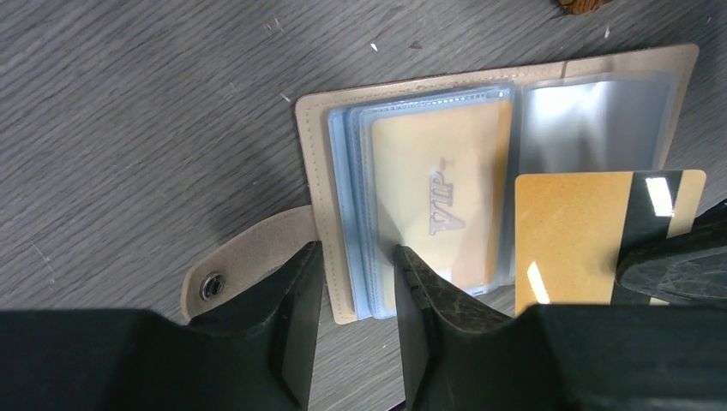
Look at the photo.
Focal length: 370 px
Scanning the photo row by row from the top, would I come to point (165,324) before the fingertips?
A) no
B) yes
A)
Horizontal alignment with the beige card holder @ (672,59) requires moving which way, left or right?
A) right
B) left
A)
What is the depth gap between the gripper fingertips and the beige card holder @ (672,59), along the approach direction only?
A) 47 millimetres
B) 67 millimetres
B)
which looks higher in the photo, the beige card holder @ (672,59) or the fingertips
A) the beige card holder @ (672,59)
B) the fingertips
A)
